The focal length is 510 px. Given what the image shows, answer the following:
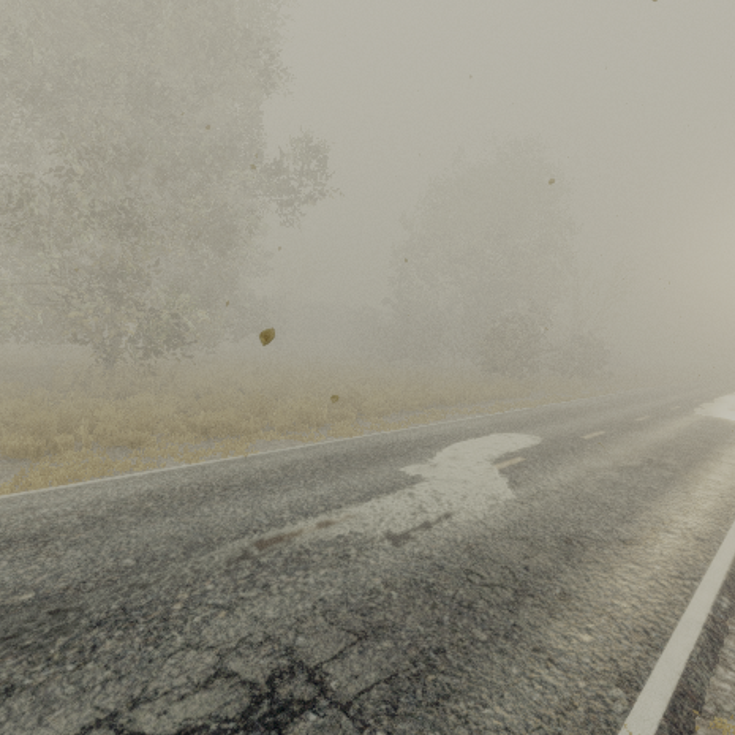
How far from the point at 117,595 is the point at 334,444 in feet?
21.7

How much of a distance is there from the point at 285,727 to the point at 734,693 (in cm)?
351

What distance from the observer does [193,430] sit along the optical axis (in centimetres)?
1207

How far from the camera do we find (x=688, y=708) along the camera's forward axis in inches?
153

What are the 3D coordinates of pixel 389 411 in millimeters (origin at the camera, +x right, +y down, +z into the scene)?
(714, 1364, 16292)

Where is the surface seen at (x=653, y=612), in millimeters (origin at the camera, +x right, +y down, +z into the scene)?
(2740, 2325, 5009)

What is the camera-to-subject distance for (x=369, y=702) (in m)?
3.54

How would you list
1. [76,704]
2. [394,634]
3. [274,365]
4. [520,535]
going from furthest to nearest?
[274,365], [520,535], [394,634], [76,704]

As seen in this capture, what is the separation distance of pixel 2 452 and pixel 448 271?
32831mm

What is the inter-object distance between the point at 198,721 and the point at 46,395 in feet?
50.5

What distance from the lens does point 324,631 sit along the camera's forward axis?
13.9 ft

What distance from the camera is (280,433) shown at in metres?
12.1

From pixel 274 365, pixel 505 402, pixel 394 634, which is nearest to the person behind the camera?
pixel 394 634

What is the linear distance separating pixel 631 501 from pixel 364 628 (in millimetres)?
5723

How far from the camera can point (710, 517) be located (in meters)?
7.84

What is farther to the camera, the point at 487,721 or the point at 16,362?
the point at 16,362

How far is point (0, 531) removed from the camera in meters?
5.71

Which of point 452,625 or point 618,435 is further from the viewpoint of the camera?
point 618,435

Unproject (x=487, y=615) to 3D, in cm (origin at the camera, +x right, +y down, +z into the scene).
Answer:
(107, 219, 467)

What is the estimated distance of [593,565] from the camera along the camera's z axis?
585 cm

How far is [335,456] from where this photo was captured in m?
9.89

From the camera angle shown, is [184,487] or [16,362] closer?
[184,487]

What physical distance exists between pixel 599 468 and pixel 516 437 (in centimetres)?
276
